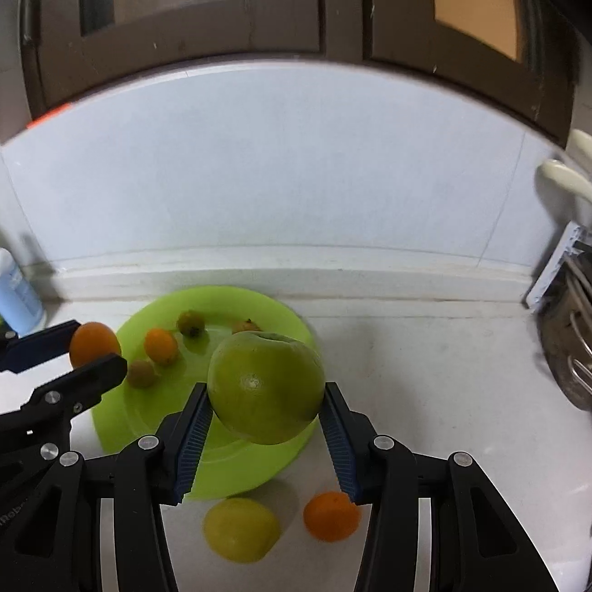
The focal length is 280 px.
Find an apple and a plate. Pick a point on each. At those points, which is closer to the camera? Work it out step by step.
Apple: at (265, 379), depth ≈ 9.7 cm
Plate: at (234, 465), depth ≈ 19.1 cm
Comparison: 9.7 < 19.1
Closer: apple
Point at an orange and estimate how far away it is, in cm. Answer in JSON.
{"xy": [330, 517], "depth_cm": 14.4}
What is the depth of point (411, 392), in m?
0.24
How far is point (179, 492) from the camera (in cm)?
6.5
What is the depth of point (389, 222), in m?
0.26
